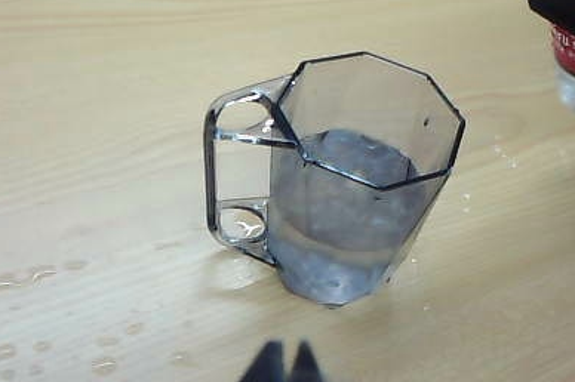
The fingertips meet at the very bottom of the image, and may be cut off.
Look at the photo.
Prompt: In the direction the gripper is pointing, how far off is the mug at <362, 131> (m)? Roughly is fine.
Response: About 0.21 meters

Prompt: Which way must you shift to be aligned with the mug at <362, 131>: left or right?
Response: Right

